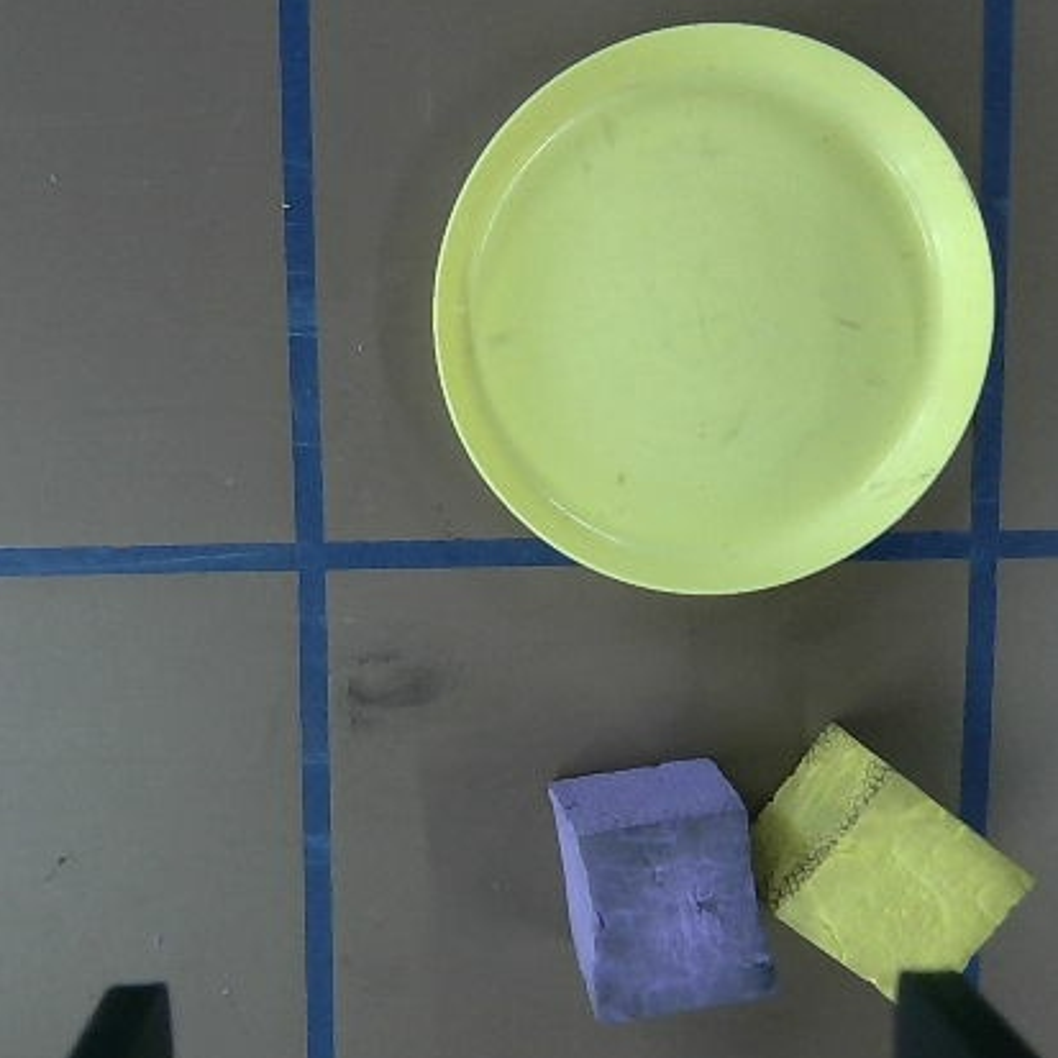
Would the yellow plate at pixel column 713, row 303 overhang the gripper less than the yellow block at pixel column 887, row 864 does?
no
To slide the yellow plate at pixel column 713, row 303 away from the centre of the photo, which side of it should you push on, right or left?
left
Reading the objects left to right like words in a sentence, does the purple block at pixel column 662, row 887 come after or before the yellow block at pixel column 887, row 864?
before
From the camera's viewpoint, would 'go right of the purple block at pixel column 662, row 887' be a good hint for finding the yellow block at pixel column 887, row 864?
yes
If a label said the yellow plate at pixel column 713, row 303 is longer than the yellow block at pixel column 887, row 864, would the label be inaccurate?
no
